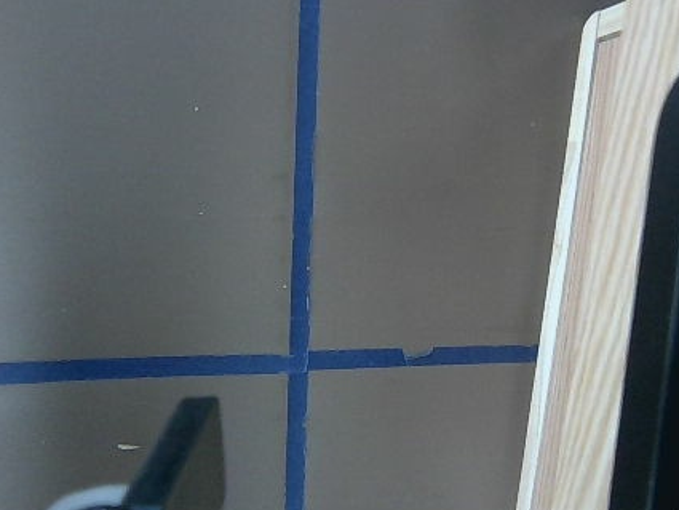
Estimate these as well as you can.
- the point at (417,462) z-depth: 39.5 centimetres
- distance from camera to the point at (91,211): 34.9 centimetres
- range to the point at (641,299): 13.6 centimetres
